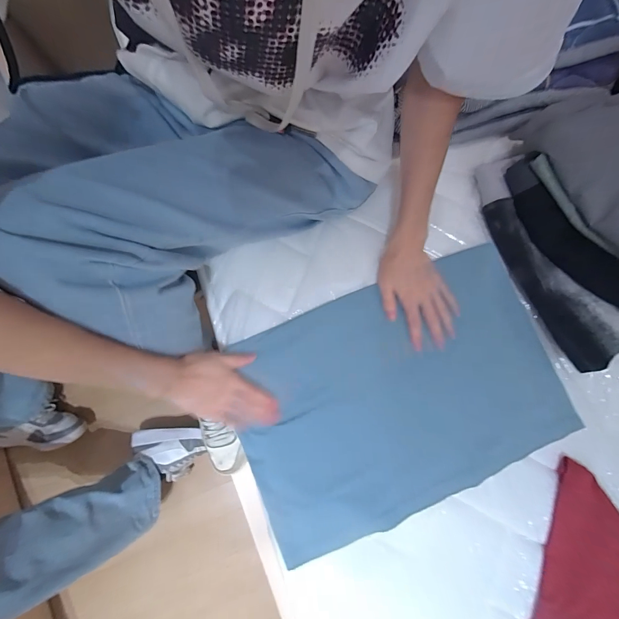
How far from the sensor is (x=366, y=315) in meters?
0.47

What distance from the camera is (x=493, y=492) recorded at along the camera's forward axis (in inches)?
16.86

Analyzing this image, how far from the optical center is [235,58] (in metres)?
0.24

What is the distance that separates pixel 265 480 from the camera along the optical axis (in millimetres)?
434

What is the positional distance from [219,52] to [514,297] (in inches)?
19.44

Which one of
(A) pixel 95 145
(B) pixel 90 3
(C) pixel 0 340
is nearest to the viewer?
(C) pixel 0 340

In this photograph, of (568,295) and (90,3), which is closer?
(568,295)

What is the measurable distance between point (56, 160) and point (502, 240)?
0.59 meters

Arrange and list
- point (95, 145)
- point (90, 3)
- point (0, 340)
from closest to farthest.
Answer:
point (0, 340), point (95, 145), point (90, 3)

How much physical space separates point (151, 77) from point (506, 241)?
0.53 m

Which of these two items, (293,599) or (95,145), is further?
(293,599)

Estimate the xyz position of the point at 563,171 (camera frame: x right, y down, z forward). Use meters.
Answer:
(0.359, -0.194, 0.423)

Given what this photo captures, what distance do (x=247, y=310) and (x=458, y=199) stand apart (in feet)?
1.31

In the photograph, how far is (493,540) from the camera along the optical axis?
41.1 centimetres

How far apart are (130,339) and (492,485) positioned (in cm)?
52.3

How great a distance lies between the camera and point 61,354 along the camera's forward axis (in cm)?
29.6

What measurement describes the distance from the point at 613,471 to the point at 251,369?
1.773 feet

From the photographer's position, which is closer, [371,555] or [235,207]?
[235,207]

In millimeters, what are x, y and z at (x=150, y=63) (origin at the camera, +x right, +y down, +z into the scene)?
(-182, -281, 341)

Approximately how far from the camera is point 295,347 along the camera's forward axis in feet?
1.58

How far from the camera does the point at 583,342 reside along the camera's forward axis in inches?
16.07

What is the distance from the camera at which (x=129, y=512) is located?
2.269 feet

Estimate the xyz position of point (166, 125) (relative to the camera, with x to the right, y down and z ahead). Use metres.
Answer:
(-0.185, -0.237, 0.386)
